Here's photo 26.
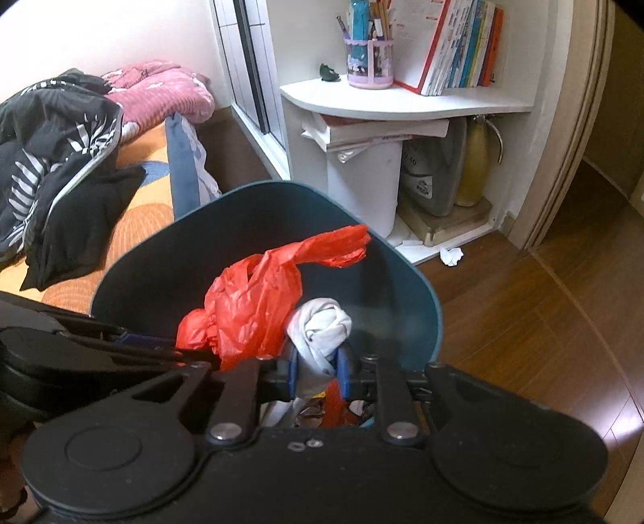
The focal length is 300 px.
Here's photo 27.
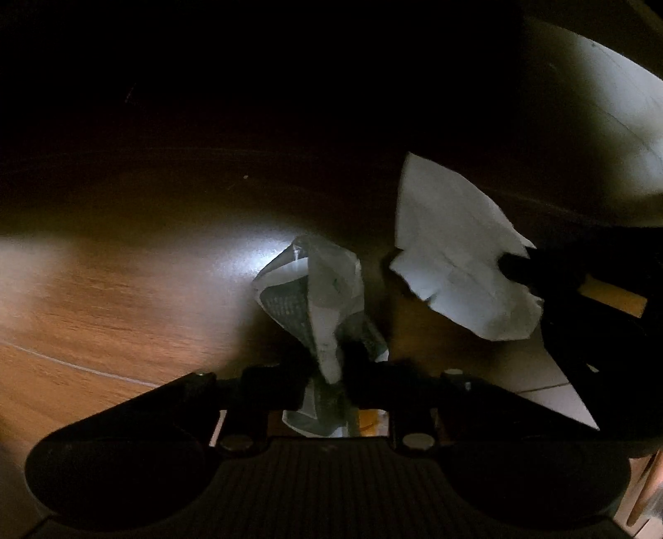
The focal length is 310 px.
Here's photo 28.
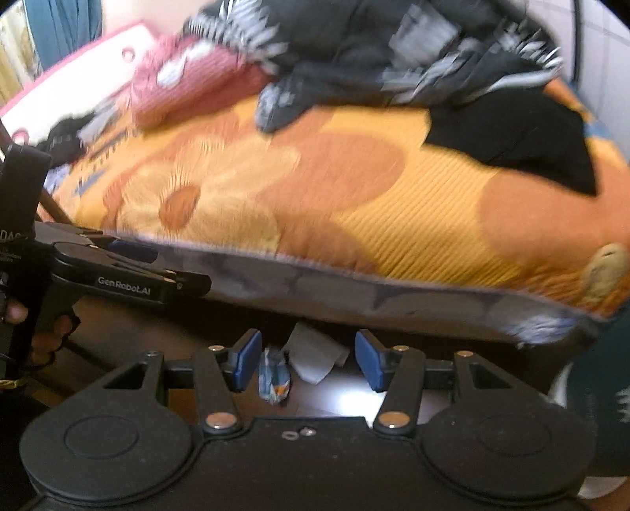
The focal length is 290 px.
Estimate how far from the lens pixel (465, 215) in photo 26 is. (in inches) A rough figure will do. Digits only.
31
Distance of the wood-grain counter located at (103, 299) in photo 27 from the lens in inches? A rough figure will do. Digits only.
6
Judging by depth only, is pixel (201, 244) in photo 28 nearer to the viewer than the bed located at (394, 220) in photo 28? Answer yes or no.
No
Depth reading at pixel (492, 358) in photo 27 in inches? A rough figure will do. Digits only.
8
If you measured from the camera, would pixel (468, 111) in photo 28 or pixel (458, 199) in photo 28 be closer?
pixel (458, 199) in photo 28
